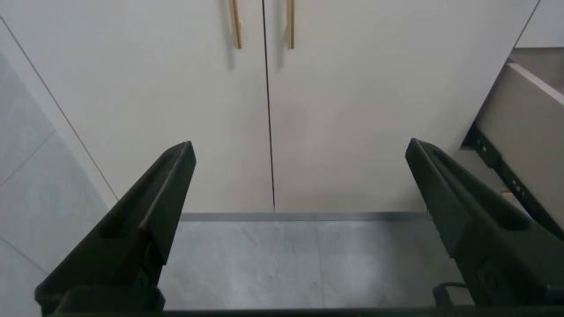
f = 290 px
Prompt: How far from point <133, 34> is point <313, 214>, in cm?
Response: Around 67.2 centimeters, point to point.

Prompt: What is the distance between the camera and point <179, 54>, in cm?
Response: 48.7 centimeters from the camera.

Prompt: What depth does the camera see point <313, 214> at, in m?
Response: That's 0.908 meters.

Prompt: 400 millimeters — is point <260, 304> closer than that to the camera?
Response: No

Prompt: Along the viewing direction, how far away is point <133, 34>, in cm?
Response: Looks like 46.4 centimeters.

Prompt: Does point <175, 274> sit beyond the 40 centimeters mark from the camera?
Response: Yes

